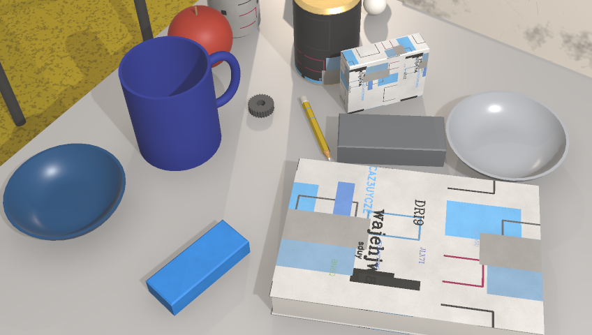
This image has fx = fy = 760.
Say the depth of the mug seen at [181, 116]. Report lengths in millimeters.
734

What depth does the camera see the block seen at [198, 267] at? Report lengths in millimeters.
693

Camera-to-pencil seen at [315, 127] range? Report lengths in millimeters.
817

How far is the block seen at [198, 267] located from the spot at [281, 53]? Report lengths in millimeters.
318

